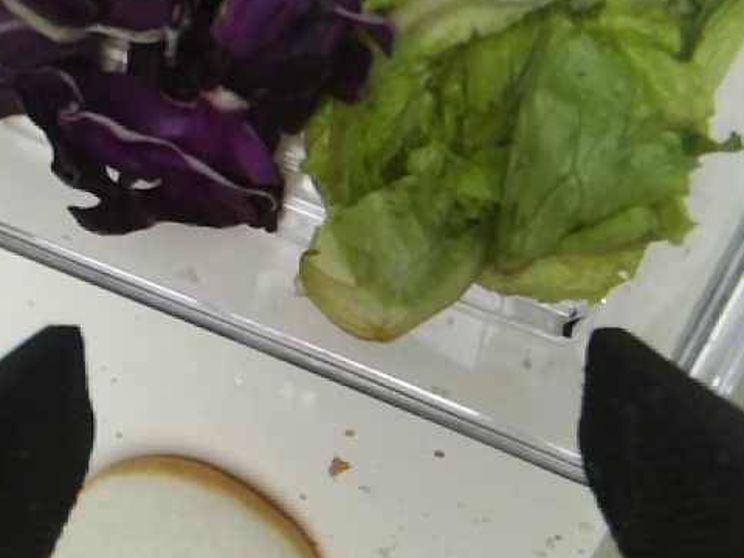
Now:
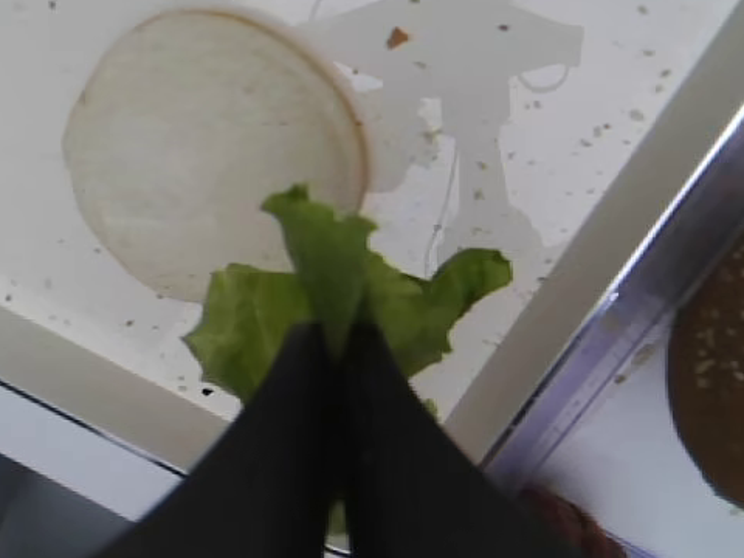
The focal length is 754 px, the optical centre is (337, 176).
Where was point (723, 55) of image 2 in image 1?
hidden
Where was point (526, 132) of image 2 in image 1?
[480, 546]
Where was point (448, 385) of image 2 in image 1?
out of view
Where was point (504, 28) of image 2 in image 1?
[438, 457]
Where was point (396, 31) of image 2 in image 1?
[336, 460]
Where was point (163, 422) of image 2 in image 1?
out of view
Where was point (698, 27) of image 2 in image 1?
hidden
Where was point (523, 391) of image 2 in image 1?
out of view
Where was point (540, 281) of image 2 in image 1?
out of view
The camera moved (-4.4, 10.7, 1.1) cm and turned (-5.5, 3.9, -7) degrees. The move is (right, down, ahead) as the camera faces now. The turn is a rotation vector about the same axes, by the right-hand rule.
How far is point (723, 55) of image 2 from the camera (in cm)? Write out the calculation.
In image 1: hidden, so can't triangulate
Depth ≈ 21.4 cm
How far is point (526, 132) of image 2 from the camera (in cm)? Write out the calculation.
In image 1: (480, 546)
Lens distortion: small
Corrected for the turn = (480, 546) rotated by (5.5, -3.9, 7) degrees = (383, 468)
Disparity in y = 468 - 132 = 336 px
Pixels from centre = 468 - 176 = 292 px
Depth = (focal length · move down - pixels from centre · move ahead) / disparity = (754 · 10.7 - 292 · 1.1) / 336 = (8067.8 - 321.2) / 336 = 7746.6 / 336 = 23.1 cm
